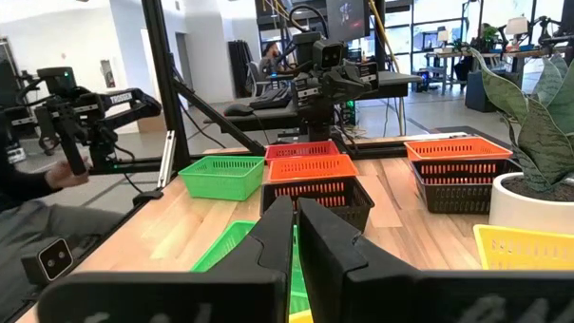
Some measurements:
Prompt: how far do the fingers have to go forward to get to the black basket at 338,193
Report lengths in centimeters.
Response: 36.1 cm

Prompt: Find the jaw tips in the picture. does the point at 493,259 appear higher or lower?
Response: lower

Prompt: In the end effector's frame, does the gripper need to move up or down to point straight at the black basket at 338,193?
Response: down

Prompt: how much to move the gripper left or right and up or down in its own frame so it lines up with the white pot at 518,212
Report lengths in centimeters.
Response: 28.0 cm right, 13.2 cm down

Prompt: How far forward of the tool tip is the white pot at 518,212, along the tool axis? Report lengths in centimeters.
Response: 21.4 cm

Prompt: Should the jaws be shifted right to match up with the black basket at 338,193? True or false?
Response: true

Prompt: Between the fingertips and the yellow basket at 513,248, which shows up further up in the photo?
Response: the fingertips

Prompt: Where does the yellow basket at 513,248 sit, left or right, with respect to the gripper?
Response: right

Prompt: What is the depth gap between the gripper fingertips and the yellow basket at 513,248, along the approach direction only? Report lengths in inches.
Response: 7.0 in

